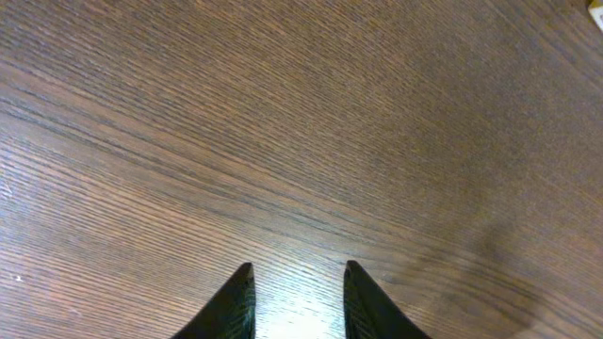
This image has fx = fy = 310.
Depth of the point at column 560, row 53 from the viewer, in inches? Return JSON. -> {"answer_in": 7.4}
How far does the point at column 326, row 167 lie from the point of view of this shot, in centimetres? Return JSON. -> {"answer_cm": 16.8}
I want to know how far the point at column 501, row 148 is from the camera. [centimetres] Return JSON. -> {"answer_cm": 19.4}
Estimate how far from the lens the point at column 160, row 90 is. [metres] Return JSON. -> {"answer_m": 0.140}
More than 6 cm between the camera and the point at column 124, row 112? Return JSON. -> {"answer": true}
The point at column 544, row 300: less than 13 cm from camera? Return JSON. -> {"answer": false}
